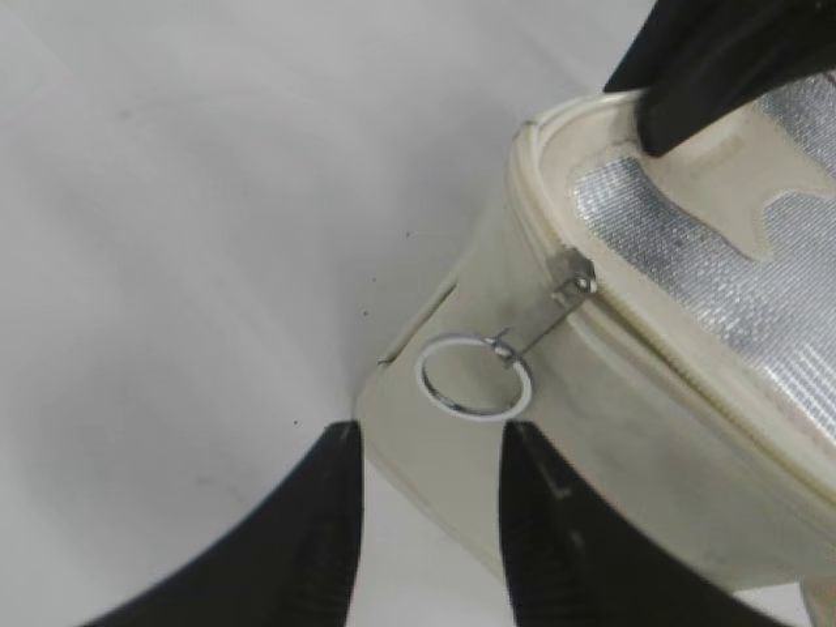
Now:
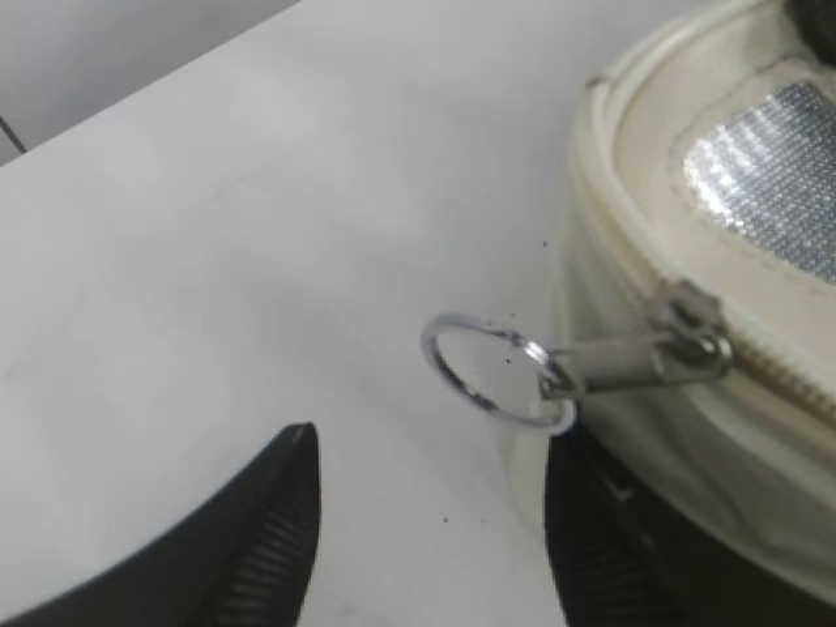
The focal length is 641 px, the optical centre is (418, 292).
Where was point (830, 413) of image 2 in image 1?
[633, 328]
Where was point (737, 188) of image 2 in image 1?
[595, 208]
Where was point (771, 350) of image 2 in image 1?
[611, 292]
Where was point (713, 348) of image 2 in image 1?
[586, 285]
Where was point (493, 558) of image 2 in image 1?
hidden
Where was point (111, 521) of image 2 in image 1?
out of view
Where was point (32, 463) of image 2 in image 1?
out of view
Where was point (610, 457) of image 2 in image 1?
on the gripper
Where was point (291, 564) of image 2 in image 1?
on the gripper
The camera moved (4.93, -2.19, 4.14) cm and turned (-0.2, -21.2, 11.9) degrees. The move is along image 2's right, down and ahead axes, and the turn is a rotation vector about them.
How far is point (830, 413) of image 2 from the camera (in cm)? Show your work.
Match in image 1: (633, 328)
Lens distortion: small
With the camera's turn undone = (633, 328) rotated by (0.2, 21.2, -11.9) degrees = (953, 250)
Parallax in y = 250 - 413 = -163 px
Pixels from centre = 250 - 292 = -42 px
Depth = (focal length · move down - pixels from centre · move ahead) / parallax = (641 · (-2.19) - (-42) · 4.14) / (-163) = (-1403.79 - (-173.88)) / (-163) = -1229.91 / (-163) = 7.5 cm
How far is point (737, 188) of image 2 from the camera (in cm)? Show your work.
Match in image 1: (595, 208)
Lens distortion: small
With the camera's turn undone = (595, 208) rotated by (0.2, 21.2, -11.9) degrees = (865, 120)
Parallax in x = 865 - 737 = 128 px
Pixels from centre = 865 - 418 = 447 px
Depth = (focal length · move right - pixels from centre · move ahead) / parallax = (641 · 4.93 - 447 · 4.14) / 128 = (3160.13 - 1850.58) / 128 = 1309.55 / 128 = 10.2 cm
